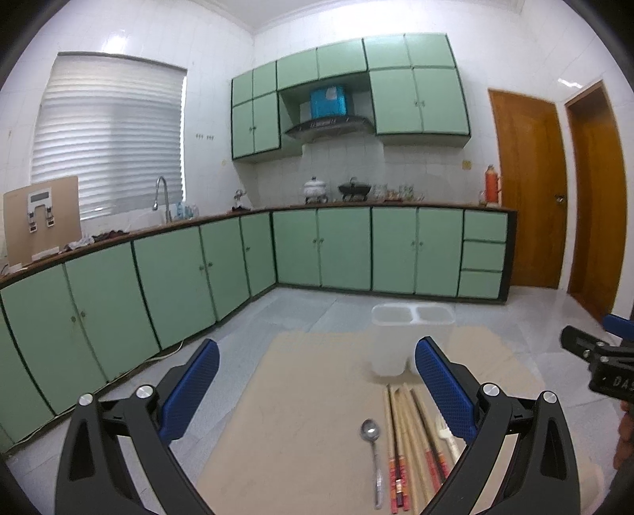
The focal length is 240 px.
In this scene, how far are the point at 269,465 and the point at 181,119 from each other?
2443 mm

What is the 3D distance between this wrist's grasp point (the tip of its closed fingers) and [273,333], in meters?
1.50

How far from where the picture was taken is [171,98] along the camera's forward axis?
4.847 feet

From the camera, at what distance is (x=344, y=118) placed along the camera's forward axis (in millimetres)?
1739

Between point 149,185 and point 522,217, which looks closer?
point 149,185

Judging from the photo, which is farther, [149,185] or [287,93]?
[287,93]

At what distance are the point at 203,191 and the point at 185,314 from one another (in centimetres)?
125.4

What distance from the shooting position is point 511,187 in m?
1.64

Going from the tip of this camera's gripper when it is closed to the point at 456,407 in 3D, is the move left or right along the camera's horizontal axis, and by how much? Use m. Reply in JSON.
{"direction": "right", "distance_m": 0.053}

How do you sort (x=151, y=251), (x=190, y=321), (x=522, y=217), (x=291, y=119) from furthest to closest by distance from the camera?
(x=291, y=119), (x=522, y=217), (x=190, y=321), (x=151, y=251)

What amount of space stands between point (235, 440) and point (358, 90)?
2675 mm

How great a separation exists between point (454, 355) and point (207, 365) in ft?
1.69

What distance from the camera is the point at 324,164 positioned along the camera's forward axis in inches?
93.92

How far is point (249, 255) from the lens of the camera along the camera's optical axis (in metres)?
1.96

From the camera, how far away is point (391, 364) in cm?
40.9

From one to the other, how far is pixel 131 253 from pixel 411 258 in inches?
74.74

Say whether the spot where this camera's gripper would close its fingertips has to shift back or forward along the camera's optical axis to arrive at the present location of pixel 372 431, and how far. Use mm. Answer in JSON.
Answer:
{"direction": "forward", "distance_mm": 168}

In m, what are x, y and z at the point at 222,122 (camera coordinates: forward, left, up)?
(2.095, 0.992, 1.551)

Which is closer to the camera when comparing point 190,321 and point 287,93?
point 190,321

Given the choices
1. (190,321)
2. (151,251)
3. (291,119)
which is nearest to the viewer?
(151,251)

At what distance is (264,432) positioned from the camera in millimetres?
309

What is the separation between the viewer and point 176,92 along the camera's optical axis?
1501 mm

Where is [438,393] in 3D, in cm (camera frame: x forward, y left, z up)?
(8.5, -5.2, -5.3)

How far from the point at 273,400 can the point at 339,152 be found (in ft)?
7.87

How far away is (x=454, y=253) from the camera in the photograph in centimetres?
163.0

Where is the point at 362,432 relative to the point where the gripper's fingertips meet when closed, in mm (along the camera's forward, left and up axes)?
(169, -70, -209)

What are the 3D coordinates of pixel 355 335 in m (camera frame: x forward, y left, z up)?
(0.570, -0.096, -0.162)
